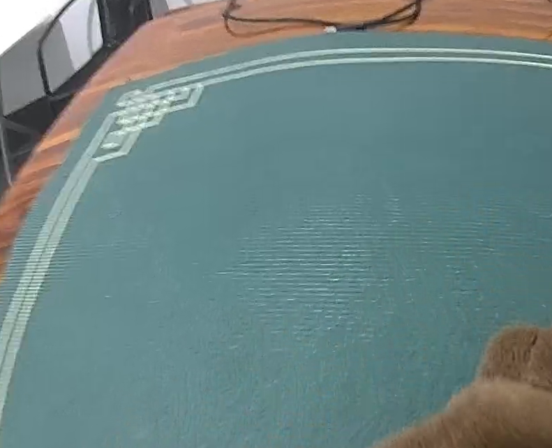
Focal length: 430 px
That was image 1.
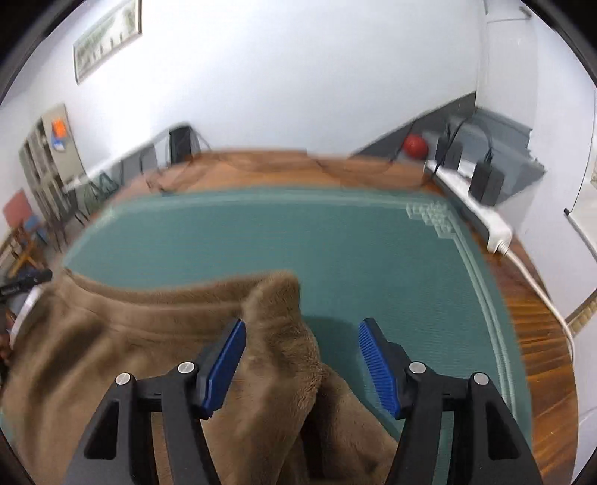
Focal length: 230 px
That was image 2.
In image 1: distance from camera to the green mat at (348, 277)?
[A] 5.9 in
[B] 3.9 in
A
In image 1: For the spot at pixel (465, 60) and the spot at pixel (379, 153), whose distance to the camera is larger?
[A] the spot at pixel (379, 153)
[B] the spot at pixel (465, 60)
B
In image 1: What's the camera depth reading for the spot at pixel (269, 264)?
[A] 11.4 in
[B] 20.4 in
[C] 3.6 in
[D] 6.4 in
D
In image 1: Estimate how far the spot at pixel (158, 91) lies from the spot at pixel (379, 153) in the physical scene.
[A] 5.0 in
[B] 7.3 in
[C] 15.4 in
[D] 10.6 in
B
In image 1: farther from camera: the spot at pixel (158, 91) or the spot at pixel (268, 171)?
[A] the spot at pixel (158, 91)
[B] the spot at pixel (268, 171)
A
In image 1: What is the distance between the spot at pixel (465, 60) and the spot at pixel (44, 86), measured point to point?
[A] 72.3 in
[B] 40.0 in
A
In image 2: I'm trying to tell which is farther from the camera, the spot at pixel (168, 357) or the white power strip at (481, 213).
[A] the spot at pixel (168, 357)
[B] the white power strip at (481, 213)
B
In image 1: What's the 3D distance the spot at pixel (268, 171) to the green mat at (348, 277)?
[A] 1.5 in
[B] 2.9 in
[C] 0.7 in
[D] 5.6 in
B
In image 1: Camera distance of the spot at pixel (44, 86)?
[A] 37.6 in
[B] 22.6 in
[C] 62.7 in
C
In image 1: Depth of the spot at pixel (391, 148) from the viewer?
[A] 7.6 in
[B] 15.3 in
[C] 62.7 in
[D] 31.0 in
A
